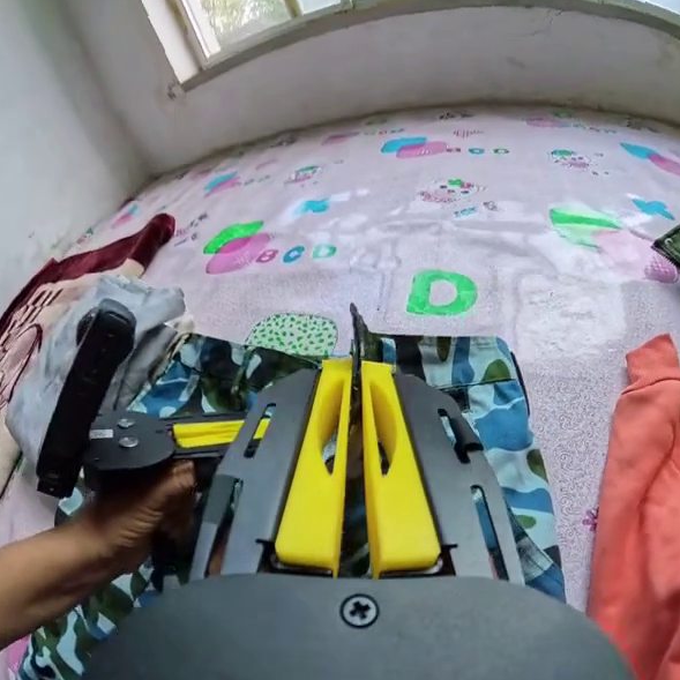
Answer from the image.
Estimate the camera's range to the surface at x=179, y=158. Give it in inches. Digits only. 80.3
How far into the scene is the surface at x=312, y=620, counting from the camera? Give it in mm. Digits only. 41
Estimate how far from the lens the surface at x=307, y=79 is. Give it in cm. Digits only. 145.0
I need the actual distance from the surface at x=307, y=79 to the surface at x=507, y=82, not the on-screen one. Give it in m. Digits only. 1.025
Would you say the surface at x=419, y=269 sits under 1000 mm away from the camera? yes
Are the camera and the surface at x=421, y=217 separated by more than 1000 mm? no
